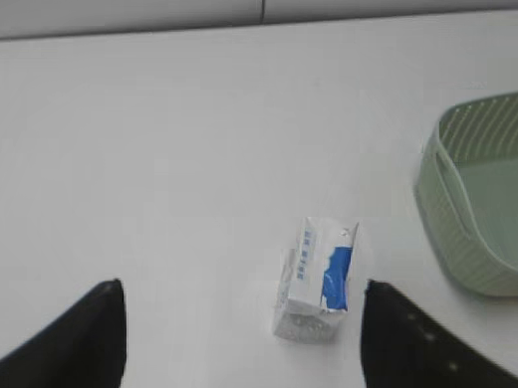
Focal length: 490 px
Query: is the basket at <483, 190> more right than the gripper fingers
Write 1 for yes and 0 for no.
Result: 1
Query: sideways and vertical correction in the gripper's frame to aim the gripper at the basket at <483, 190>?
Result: 22.8 centimeters right, 9.2 centimeters down
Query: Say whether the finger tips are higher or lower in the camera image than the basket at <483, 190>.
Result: lower
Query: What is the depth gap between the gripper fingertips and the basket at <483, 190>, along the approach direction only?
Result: 33.1 centimeters
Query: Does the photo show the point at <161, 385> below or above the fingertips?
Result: below
